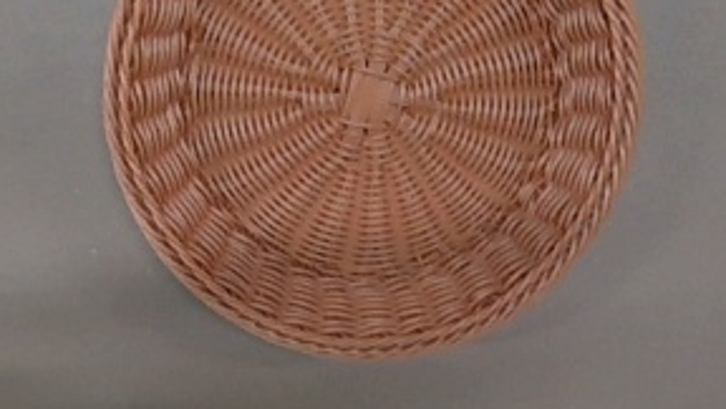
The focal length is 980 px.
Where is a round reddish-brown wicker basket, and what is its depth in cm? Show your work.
Position in the image: (374, 44)
Edge pixels: (107, 82), (639, 82)
Size in pixels = 639 - 107 = 532 px
Actual size ~ 28.9 cm
Depth = focal length * actual size / size in pixels = 980 * 28.9 / 532 = 53.2 cm
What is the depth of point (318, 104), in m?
0.574
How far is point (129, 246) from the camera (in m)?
0.612
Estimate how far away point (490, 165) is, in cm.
58.6
